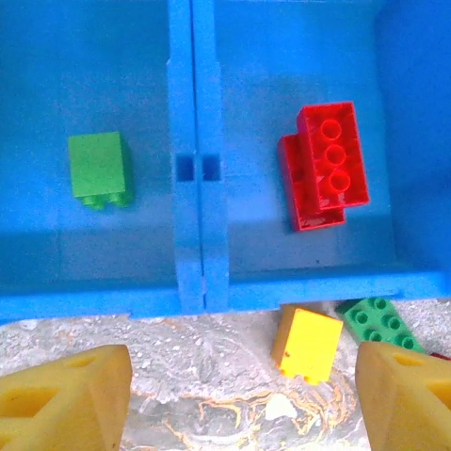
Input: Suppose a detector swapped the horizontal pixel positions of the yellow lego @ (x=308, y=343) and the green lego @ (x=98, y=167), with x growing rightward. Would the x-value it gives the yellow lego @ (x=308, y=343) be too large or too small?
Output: too small
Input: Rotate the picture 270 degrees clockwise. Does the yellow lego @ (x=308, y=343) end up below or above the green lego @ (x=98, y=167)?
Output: above
